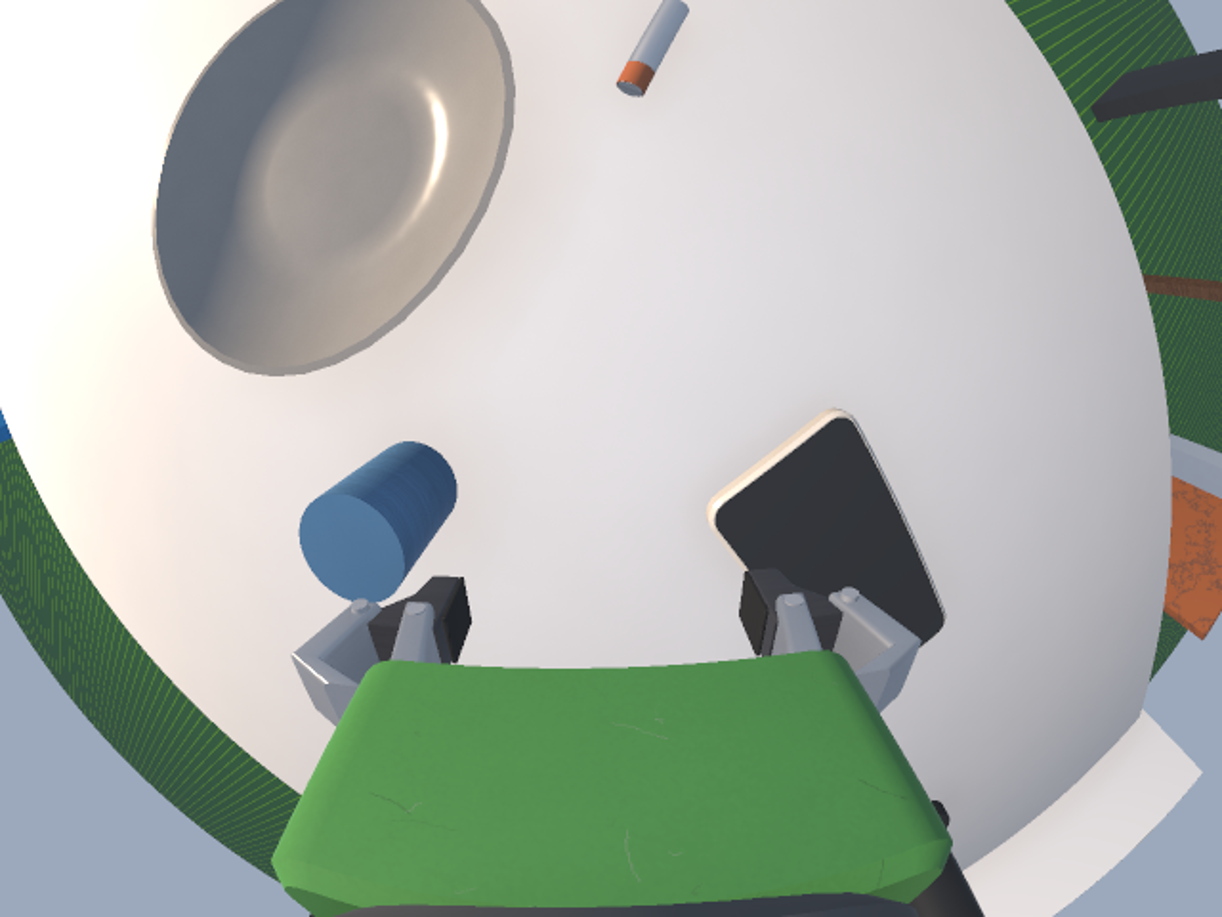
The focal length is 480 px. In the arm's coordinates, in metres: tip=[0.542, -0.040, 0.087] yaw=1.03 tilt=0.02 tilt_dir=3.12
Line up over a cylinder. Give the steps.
Cylinder: at (379, 522)
Where the gripper would land: (604, 511)
Offset right in the image ≈ -0.061 m
Offset up in the image ≈ 0.020 m (measured parallel to the ground, though from here the point appears below the landing spot)
Image right, in the arm's axes = (cos(yaw), sin(yaw)) = (cos(1.03), sin(1.03)) = (0.515, 0.857)
Image up, in the arm's axes = (-sin(yaw), cos(yaw)) = (-0.857, 0.515)
Move = offset right · image right + offset up · image up = -0.061 · (0.515, 0.857) + 0.020 · (-0.857, 0.515) = (-0.049, -0.042) m
Target = tip + move = (0.542, -0.040) + (-0.049, -0.042) = (0.493, -0.082) m
Distance to move = √((-0.049)² + (-0.042)²) = 0.065 m
Already lined up (within 0.02 m)? 0.065 ≥ 0.02, so no
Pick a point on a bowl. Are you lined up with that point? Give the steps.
Bowl: at (329, 174)
Where the gripper would land: (604, 511)
Offset right in the image ≈ -0.100 m
Offset up in the image ≈ 0.134 m
Image right, in the arm's axes = (cos(yaw), sin(yaw)) = (cos(1.03), sin(1.03)) = (0.515, 0.857)
Image up, in the arm's axes = (-sin(yaw), cos(yaw)) = (-0.857, 0.515)
Move = offset right · image right + offset up · image up = -0.100 · (0.515, 0.857) + 0.134 · (-0.857, 0.515) = (-0.166, -0.017) m
Target = tip + move = (0.542, -0.040) + (-0.166, -0.017) = (0.376, -0.057) m
Distance to move = √((-0.166)² + (-0.017)²) = 0.167 m
Lined up (within 0.02 m)? 0.167 ≥ 0.02, so no
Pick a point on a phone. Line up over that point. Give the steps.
Phone: at (829, 522)
Where the gripper would land: (604, 511)
Offset right in the image ≈ 0.087 m
Offset up in the image ≈ -0.005 m
Image right, in the arm's axes = (cos(yaw), sin(yaw)) = (cos(1.03), sin(1.03)) = (0.515, 0.857)
Image up, in the arm's axes = (-sin(yaw), cos(yaw)) = (-0.857, 0.515)
Move = offset right · image right + offset up · image up = 0.087 · (0.515, 0.857) + (-0.005) · (-0.857, 0.515) = (0.049, 0.072) m
Target = tip + move = (0.542, -0.040) + (0.049, 0.072) = (0.591, 0.032) m
Distance to move = √(0.049² + 0.072²) = 0.087 m
Already lined up (within 0.02 m)? 0.087 ≥ 0.02, so no
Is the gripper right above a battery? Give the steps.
Battery: at (652, 48)
Where the gripper would land: (604, 511)
Offset right in the image ≈ 0.018 m
Offset up in the image ≈ 0.167 m
Image right, in the arm's axes = (cos(yaw), sin(yaw)) = (cos(1.03), sin(1.03)) = (0.515, 0.857)
Image up, in the arm's axes = (-sin(yaw), cos(yaw)) = (-0.857, 0.515)
Move = offset right · image right + offset up · image up = 0.018 · (0.515, 0.857) + 0.167 · (-0.857, 0.515) = (-0.134, 0.101) m
Target = tip + move = (0.542, -0.040) + (-0.134, 0.101) = (0.408, 0.061) m
Distance to move = √((-0.134)² + 0.101²) = 0.168 m
Lined up (within 0.02 m)? 0.168 ≥ 0.02, so no
